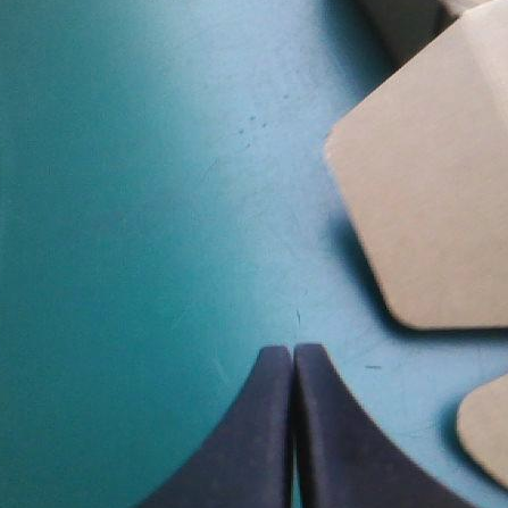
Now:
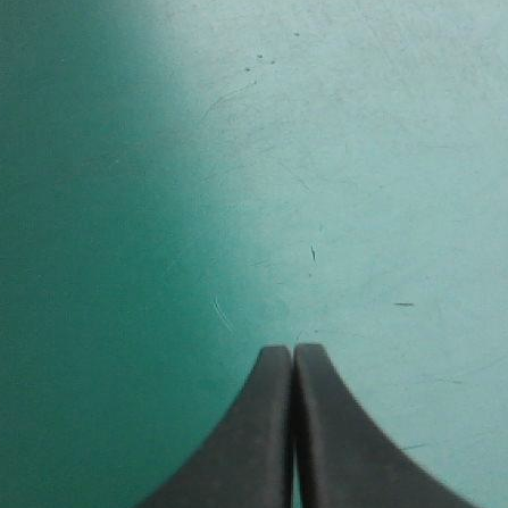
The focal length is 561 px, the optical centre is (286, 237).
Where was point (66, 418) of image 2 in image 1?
[92, 460]
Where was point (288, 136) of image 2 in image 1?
[277, 202]
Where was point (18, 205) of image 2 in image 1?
[38, 260]
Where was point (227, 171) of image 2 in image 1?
[224, 234]
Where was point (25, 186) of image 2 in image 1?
[43, 242]
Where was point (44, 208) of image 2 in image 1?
[62, 264]
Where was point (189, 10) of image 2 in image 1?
[187, 64]
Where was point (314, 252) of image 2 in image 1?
[299, 316]
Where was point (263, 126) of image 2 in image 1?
[255, 191]
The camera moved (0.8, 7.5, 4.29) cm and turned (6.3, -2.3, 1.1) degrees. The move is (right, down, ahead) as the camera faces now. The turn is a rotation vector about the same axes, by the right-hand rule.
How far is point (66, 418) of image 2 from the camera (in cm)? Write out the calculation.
Match in image 1: (92, 460)
Lens distortion: small
Without the rotation = (92, 460) rotated by (-6.3, 2.3, -1.1) degrees = (113, 535)
Shift in y = 535 - 418 = 117 px
Pixels from centre = 535 - 237 = 298 px
Depth = (focal length · move down - pixels from centre · move ahead) / shift = (561 · 7.5 - 298 · 4.29) / 117 = (4207.5 - 1278.42) / 117 = 2929.08 / 117 = 25.0 cm
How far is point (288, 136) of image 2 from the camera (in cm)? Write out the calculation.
Match in image 1: (277, 202)
Lens distortion: small
Without the rotation = (277, 202) rotated by (-6.3, 2.3, -1.1) degrees = (299, 264)
Shift in y = 264 - 136 = 128 px
Pixels from centre = 264 - 237 = 27 px
Depth = (focal length · move down - pixels from centre · move ahead) / shift = (561 · 7.5 - 27 · 4.29) / 128 = (4207.5 - 115.83) / 128 = 4091.67 / 128 = 32.0 cm
